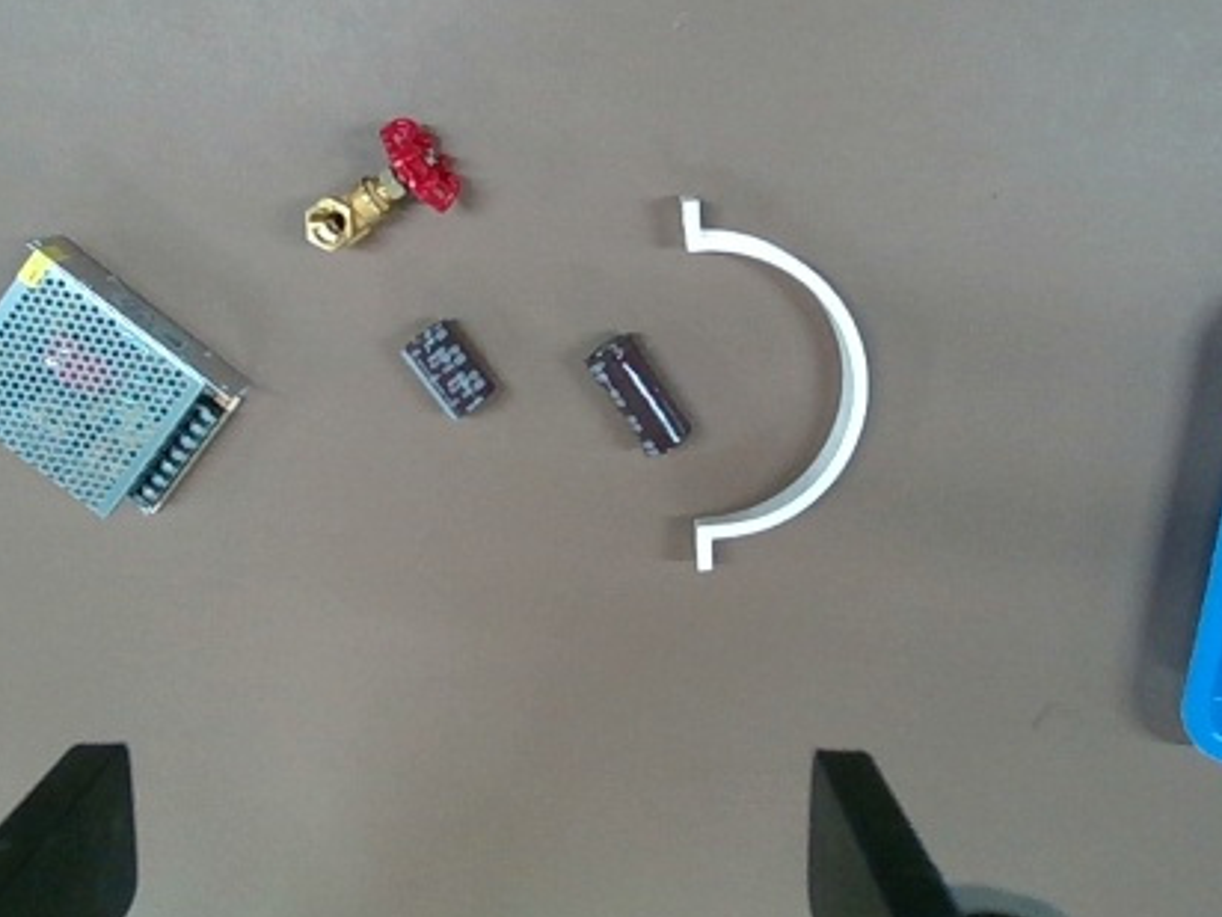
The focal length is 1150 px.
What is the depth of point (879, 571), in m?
0.640
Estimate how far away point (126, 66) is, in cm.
59.4
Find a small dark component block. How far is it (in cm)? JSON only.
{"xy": [624, 372], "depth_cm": 59.3}
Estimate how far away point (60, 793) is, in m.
0.134
